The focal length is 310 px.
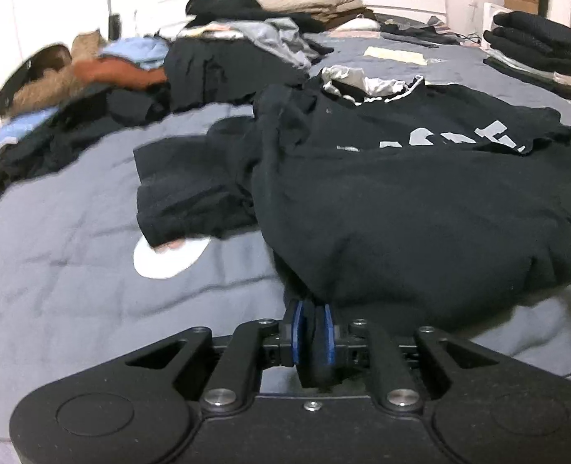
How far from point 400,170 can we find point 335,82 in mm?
229

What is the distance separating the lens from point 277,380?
0.153 meters

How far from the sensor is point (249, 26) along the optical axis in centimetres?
59.5

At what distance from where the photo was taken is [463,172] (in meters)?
0.235

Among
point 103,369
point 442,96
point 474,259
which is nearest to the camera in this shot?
point 103,369

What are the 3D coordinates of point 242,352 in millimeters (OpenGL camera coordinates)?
(-12, -34, -83)

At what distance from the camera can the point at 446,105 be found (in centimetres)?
39.8

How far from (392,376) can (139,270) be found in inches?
8.13

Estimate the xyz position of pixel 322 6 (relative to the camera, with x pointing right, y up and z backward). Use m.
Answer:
(0.154, 1.078, -1.203)

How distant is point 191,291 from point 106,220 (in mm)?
145

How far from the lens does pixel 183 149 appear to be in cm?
30.6

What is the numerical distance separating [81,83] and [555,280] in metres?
0.755

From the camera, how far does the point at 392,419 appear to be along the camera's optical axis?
0.051 m

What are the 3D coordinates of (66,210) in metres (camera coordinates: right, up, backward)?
(-0.260, 0.025, -0.300)

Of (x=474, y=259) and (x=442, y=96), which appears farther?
(x=442, y=96)

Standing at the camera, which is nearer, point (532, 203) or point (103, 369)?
point (103, 369)

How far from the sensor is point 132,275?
216mm

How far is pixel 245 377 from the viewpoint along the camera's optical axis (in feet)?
0.224

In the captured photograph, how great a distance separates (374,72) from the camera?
62.0 centimetres

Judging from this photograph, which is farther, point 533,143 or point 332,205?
point 533,143

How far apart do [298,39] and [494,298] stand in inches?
28.33

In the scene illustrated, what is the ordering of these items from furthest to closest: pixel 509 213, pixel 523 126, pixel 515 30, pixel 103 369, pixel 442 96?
1. pixel 515 30
2. pixel 442 96
3. pixel 523 126
4. pixel 509 213
5. pixel 103 369
